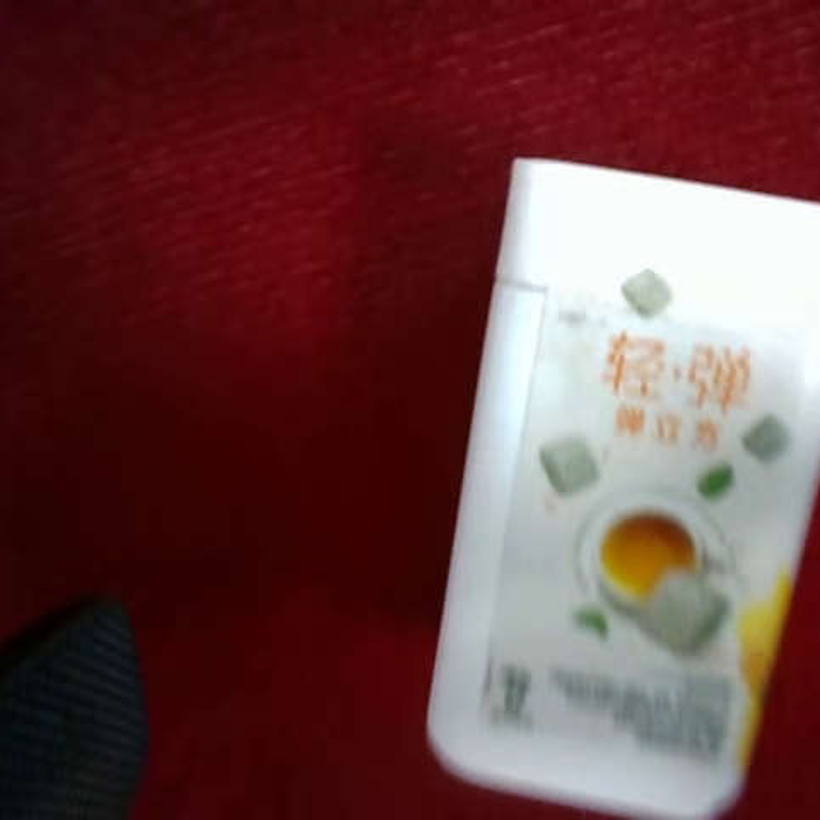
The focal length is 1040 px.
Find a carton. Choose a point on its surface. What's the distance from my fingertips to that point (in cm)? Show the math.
Where the fingertips would meet: at (568, 655), depth ≈ 12.0 cm
Carton: at (651, 496), depth ≈ 12.2 cm
Forward = object depth - fingertip depth = 12.2 - 12.0 = 0.2 cm
Right of the fingertips ≈ 1.0 cm
Down from the fingertips ≈ -1.8 cm
Total distance = √(forward² + right² + down²) = √(0.2² + 1.0² + (-1.8)²) = 2.1 cm
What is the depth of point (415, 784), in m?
0.177
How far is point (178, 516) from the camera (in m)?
0.169
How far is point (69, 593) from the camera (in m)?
0.174
